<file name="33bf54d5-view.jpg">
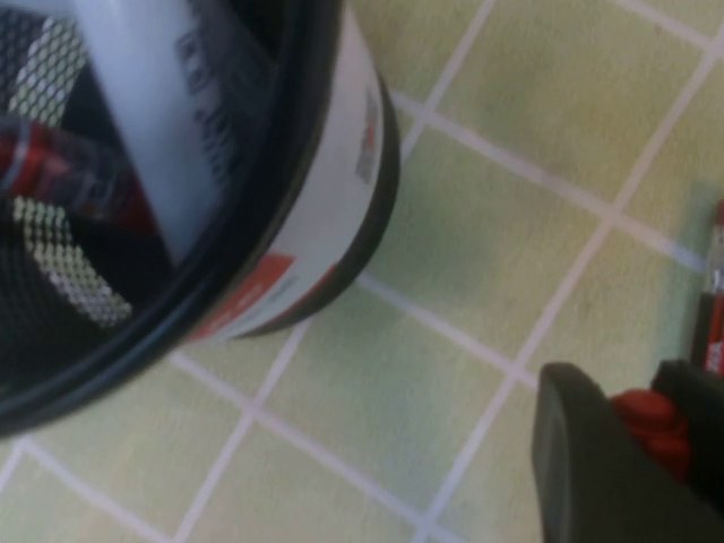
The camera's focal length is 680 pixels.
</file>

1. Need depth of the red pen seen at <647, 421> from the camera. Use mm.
89 mm
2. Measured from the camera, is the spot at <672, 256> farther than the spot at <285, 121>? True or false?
true
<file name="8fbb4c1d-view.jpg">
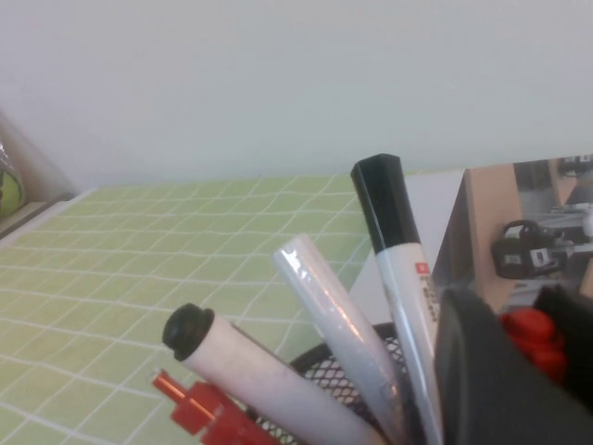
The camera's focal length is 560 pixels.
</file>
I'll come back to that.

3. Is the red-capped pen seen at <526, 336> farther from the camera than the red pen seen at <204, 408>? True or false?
false
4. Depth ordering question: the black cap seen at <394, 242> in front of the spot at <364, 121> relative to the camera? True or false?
true
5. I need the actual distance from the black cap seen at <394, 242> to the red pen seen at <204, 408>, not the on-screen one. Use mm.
70 mm
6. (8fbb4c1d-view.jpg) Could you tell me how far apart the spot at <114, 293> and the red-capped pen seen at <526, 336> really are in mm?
454 mm
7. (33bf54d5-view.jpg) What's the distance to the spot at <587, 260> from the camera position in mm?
154 mm
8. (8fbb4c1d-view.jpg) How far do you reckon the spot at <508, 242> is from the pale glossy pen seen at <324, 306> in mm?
239 mm
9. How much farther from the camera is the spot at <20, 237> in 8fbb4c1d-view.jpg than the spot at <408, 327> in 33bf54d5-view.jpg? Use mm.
593 mm
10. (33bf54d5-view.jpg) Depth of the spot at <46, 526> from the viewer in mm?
175 mm
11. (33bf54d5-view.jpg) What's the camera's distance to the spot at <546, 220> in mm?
155 mm
